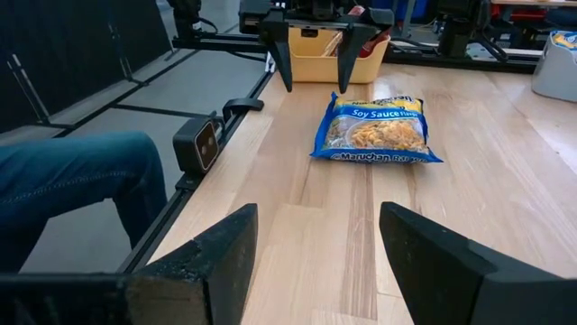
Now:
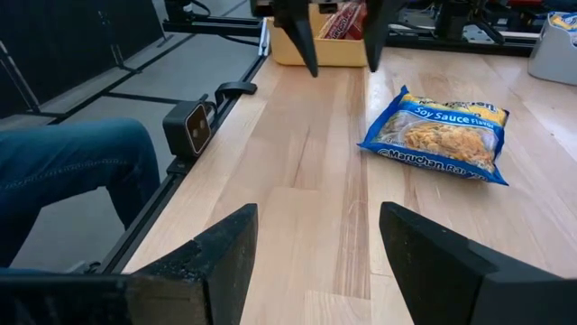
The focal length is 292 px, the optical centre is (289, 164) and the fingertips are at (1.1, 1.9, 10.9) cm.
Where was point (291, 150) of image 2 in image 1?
[298, 167]
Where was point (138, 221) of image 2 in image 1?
[147, 237]
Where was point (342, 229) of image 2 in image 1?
[348, 247]
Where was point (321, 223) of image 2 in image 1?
[327, 241]
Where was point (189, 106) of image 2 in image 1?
[198, 124]
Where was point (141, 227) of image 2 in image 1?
[150, 242]
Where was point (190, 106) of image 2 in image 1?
[199, 123]
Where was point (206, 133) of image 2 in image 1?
[214, 149]
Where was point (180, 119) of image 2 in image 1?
[190, 137]
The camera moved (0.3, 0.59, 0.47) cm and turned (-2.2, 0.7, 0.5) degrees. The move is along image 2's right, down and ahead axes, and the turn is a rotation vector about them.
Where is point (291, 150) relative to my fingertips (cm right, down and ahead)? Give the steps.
In image 1: (298, 167)
Lens distortion: small
With the camera's turn undone = (298, 167) rotated by (2.2, -0.7, -0.5) degrees = (294, 156)
Shift in y = 156 − 150 = 6 px, too small to triangulate
Estimated depth ≈ 33.4 cm
Right of the camera = (x − centre x) × depth ÷ focal length = (291 − 289) × 33.4 ÷ 292 = 0.2 cm
Down from the camera = (y − centre y) × depth ÷ focal length = (150 − 164) × 33.4 ÷ 292 = -1.6 cm
Offset = (right, down, depth) − fingertips = (0.2, -1.6, 33.4) − (1.1, 1.9, 10.9) = (-0.9, -3.5, 22.5) cm
Between the fingers? no
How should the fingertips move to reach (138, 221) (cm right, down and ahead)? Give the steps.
In image 1: (147, 237)
Lens distortion: small
With the camera's turn undone = (147, 237) rotated by (2.2, -0.7, -0.5) degrees = (144, 227)
Shift in x = 144 − 138 = 6 px, too small to triangulate
Estimated depth ≈ 25.1 cm
Right of the camera = (x − centre x) × depth ÷ focal length = (138 − 289) × 25.1 ÷ 292 = -13.0 cm
Down from the camera = (y − centre y) × depth ÷ focal length = (221 − 164) × 25.1 ÷ 292 = 4.9 cm
Offset = (right, down, depth) − fingertips = (-13.0, 4.9, 25.1) − (1.1, 1.9, 10.9) = (-14.1, 3.0, 14.2) cm
Between the fingers? no
